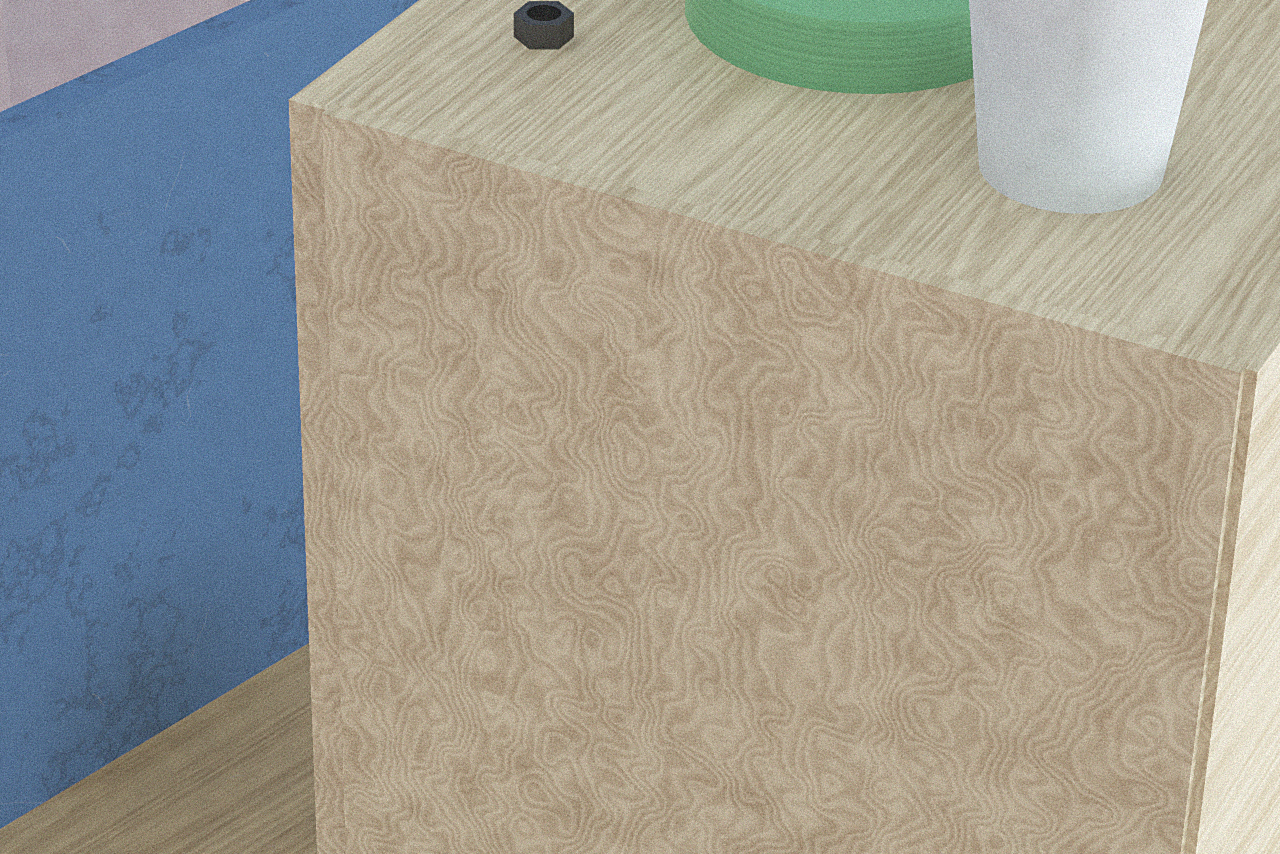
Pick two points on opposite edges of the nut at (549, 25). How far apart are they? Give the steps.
True size ≈ 1.8 cm
Endpoints: (514, 25), (573, 25)
Size in pixels = 573 - 514 = 59 px
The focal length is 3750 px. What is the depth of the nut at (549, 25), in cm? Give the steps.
Distance = focal length × true size / size in pixels = 3750 × 1.8 / 59 = 114.4 cm
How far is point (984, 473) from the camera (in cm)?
105.1
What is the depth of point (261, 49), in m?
1.755
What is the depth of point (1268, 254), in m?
1.047
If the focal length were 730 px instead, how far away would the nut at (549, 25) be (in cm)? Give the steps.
Distance = focal length × true size / size in pixels = 730 × 1.8 / 59 = 22.3 cm
